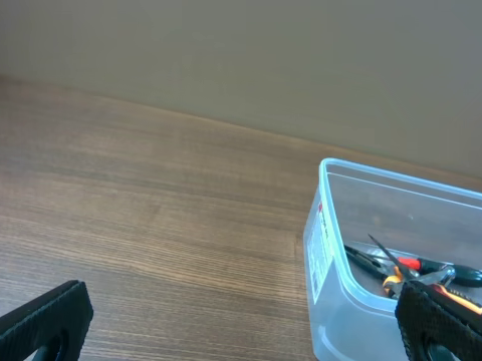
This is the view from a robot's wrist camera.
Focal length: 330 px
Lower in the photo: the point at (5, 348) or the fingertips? the point at (5, 348)
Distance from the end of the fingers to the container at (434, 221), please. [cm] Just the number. 33.6
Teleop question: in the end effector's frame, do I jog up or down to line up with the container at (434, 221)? down
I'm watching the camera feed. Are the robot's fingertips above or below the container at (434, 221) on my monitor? below
